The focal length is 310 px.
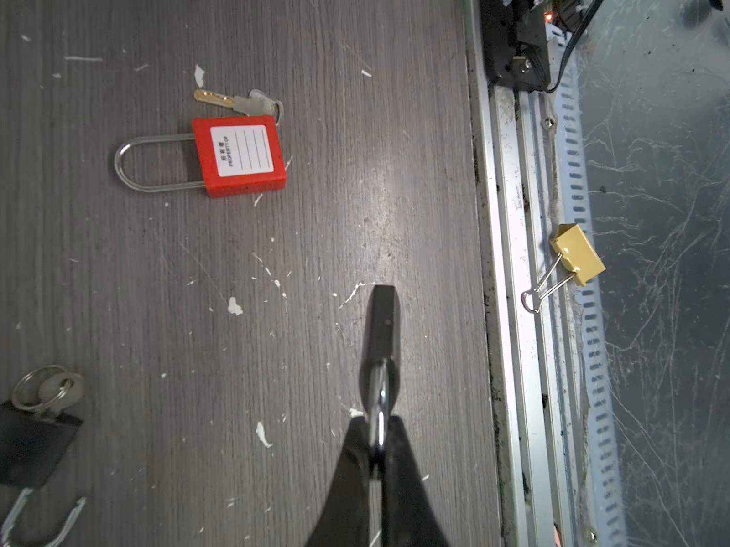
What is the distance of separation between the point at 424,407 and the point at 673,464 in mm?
310

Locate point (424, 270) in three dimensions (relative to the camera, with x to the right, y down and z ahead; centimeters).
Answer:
(4.7, -0.3, 23.9)

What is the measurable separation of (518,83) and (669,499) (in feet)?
1.388

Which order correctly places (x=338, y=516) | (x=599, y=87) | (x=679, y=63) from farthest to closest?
1. (x=679, y=63)
2. (x=599, y=87)
3. (x=338, y=516)

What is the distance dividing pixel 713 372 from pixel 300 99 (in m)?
0.535

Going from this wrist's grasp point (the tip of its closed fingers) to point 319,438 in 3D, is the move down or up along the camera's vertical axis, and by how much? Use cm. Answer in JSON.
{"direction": "down", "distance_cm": 5.3}

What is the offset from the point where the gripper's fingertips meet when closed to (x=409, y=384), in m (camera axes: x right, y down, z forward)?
(0.031, 0.029, 0.134)

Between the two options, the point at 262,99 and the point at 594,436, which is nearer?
the point at 262,99

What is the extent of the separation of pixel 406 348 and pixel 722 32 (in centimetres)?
64.7

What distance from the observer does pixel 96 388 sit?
0.169 m

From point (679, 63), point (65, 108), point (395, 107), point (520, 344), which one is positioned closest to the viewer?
point (65, 108)

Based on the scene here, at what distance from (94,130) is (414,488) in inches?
8.93

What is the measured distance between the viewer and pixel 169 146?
0.185 meters

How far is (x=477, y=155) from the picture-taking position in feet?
0.888

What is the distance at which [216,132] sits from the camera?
175mm

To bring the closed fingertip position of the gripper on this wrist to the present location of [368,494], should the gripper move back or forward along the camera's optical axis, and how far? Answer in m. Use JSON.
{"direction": "back", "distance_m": 0.027}

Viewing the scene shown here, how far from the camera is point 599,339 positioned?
0.965 ft

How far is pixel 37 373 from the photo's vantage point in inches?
6.35

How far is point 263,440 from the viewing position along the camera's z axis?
0.194 metres

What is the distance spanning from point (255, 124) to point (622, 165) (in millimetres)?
373

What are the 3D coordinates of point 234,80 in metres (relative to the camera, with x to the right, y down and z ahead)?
(-0.085, -0.118, 0.198)

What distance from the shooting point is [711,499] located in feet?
1.113

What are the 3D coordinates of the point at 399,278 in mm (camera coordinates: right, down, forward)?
(27, 3, 231)

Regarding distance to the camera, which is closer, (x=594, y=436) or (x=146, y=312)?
(x=146, y=312)

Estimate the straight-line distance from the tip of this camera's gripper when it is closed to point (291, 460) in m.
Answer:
0.130

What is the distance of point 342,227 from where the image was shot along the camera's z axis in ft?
0.714
